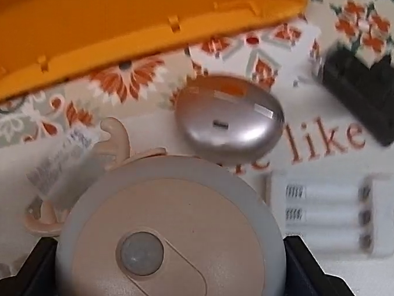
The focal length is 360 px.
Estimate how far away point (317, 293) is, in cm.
8.1
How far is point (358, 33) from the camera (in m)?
0.234
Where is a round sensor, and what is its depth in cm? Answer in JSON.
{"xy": [143, 254], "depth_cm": 9.1}
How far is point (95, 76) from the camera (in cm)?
24.8
